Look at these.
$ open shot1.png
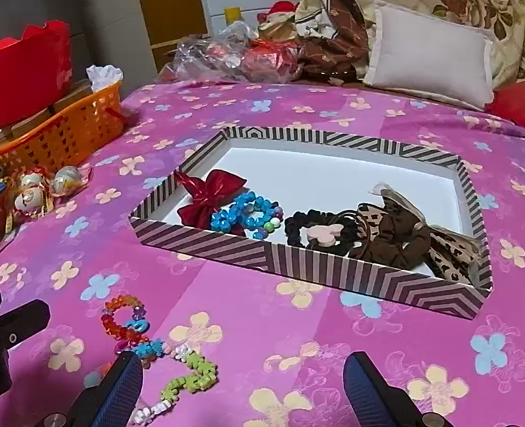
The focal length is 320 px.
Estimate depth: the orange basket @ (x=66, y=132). roughly 50.3 centimetres
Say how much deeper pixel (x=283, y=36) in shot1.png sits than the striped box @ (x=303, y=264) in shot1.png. roughly 78.3 centimetres
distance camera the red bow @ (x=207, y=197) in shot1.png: roughly 33.3 centimetres
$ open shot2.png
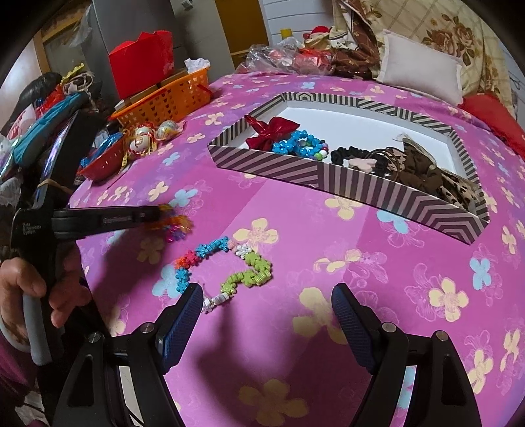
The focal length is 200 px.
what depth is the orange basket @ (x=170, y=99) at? roughly 41.6 centimetres
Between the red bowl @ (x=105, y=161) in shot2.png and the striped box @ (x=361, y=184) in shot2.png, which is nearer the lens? the striped box
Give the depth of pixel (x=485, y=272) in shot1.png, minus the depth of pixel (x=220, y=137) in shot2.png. -4.6 centimetres
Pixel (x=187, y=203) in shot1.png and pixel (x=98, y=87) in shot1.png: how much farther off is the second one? roughly 18.8 centimetres
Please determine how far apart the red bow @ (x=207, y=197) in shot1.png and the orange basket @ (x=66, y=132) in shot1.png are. roughly 37.7 centimetres
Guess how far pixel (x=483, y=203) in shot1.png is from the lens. roughly 32.8 centimetres
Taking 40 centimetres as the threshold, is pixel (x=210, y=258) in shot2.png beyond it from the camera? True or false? false
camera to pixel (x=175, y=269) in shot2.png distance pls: roughly 17.4 centimetres
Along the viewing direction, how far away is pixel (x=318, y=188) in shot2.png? roughly 19.8 centimetres
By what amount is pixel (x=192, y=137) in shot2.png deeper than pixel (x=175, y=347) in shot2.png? roughly 28.9 centimetres
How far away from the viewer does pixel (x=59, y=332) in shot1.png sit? roughly 23.1 centimetres
